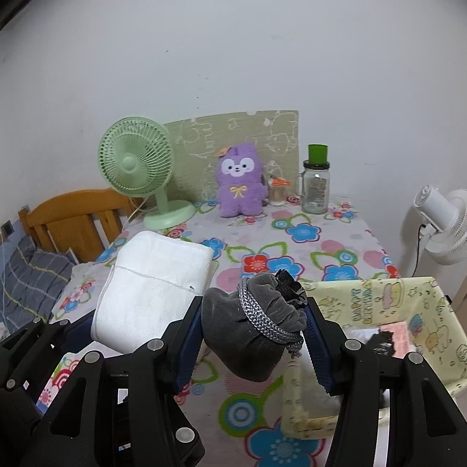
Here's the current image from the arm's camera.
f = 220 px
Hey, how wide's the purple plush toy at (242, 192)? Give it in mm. 123 mm
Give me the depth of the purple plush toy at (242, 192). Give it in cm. 58.0 cm
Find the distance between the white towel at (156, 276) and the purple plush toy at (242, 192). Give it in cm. 48.1 cm
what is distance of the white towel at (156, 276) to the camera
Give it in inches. 5.1 in
